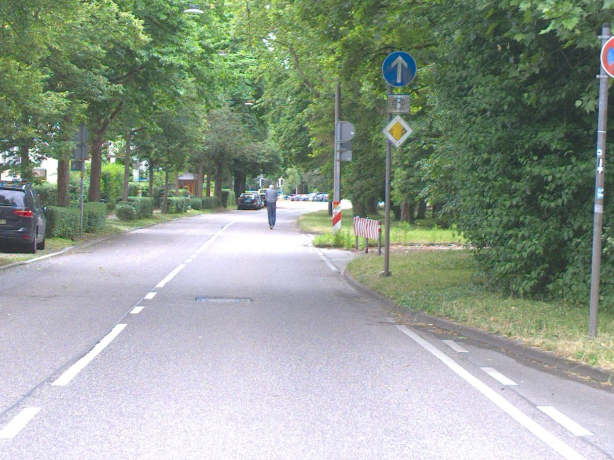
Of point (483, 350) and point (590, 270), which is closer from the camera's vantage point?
point (483, 350)

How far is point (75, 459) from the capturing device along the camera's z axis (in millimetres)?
10165

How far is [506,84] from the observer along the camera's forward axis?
21.2 m

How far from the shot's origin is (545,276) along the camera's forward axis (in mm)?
21124

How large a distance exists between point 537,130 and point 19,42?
51.2ft

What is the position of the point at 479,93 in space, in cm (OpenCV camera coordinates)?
(235, -186, 2380)

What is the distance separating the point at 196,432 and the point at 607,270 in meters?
9.97

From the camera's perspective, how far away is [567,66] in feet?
66.6

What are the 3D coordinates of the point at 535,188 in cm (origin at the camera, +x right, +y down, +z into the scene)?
(275, -50, 2100)

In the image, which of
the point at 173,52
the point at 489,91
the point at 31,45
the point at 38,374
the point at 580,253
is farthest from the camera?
the point at 173,52

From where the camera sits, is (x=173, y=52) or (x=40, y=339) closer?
(x=40, y=339)

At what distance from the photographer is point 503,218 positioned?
22.3 m

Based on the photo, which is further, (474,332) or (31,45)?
(31,45)

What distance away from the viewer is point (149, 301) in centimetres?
2485

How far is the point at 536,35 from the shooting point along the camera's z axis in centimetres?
1994

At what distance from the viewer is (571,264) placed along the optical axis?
69.8ft

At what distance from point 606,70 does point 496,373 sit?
5.63 meters

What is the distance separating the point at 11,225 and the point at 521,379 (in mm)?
26970

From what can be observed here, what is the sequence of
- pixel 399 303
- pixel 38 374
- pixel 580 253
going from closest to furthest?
pixel 38 374
pixel 580 253
pixel 399 303

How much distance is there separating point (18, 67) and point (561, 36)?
18713 millimetres

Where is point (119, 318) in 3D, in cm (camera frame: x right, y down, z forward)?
(-235, 110, 2176)

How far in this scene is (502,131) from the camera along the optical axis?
22.0m

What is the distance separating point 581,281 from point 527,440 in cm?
897
